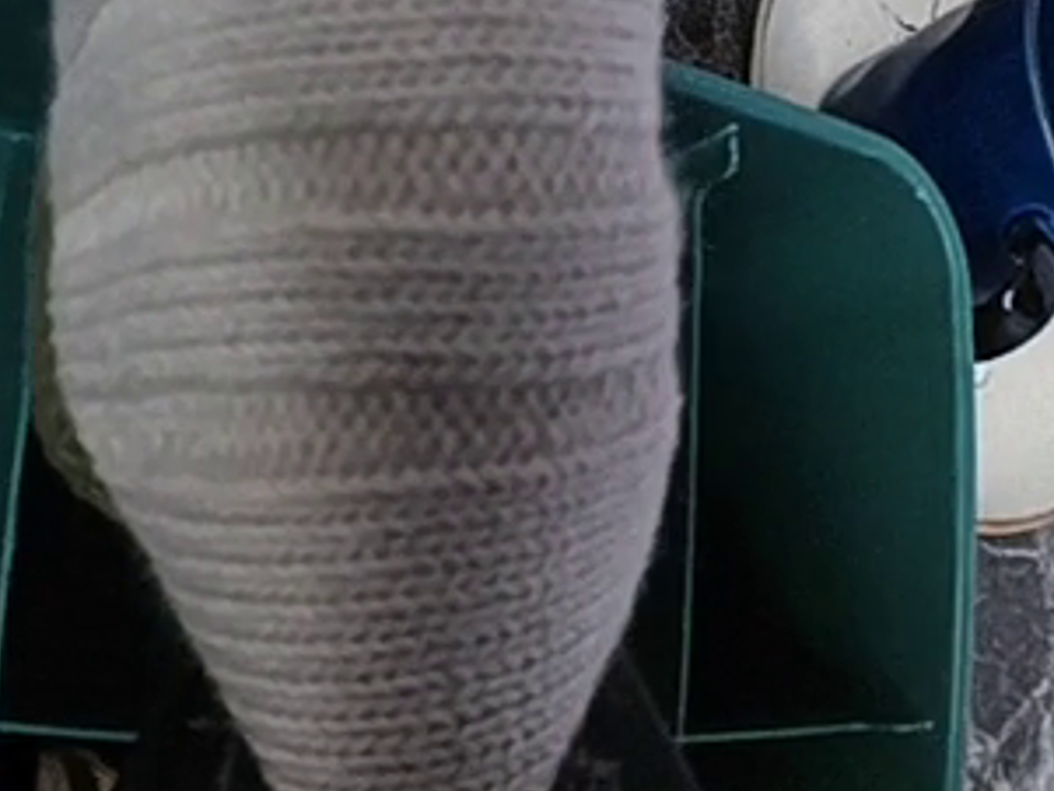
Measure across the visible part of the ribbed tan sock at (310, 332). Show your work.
Physical size ≈ 3.9 cm
Opposite edges: (50, 338), (677, 324)
Size in pixels = √((677 − 50)² + (338 − 324)²) = 627 px
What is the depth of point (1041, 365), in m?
0.350
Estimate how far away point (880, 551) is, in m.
0.228
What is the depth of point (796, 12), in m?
0.328
